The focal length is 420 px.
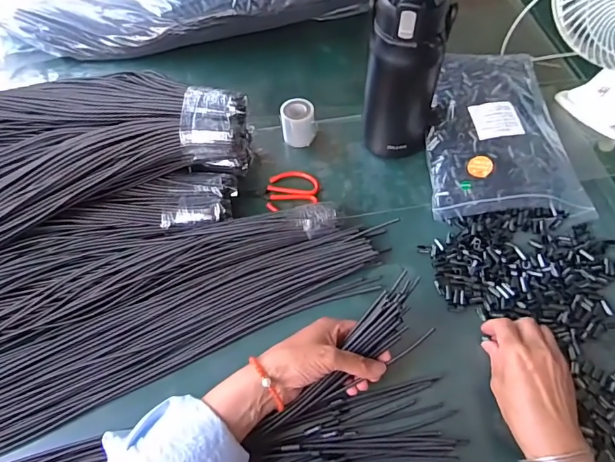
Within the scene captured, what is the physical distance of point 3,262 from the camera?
523 millimetres

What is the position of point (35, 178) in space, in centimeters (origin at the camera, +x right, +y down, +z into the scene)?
(-32.8, -6.3, 51.8)

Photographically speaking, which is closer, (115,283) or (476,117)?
(115,283)

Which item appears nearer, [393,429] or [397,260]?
[393,429]

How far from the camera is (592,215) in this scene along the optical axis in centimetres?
54.2

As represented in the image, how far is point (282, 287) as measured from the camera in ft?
1.665

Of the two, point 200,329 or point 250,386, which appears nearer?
point 250,386

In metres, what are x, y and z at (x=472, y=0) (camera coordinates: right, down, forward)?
(0.343, -0.477, 0.890)

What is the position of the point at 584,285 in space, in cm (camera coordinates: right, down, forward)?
(33.0, 6.6, 49.2)

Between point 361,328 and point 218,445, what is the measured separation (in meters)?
0.169

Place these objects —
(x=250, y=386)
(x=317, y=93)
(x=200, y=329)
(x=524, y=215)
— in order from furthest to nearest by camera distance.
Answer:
1. (x=317, y=93)
2. (x=524, y=215)
3. (x=200, y=329)
4. (x=250, y=386)

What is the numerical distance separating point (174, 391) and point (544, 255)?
18.52 inches

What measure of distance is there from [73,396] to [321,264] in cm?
31.1

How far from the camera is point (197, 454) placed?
0.354m

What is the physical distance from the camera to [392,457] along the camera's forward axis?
0.407 metres

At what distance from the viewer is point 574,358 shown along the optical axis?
1.482 feet

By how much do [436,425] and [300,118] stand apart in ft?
1.415

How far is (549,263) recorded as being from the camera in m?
0.501

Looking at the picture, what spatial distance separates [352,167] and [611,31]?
0.343m

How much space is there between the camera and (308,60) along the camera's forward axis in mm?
750

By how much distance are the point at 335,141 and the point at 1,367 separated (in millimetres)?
515

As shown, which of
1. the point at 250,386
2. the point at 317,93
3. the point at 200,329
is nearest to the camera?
the point at 250,386

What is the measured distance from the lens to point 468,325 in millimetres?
482
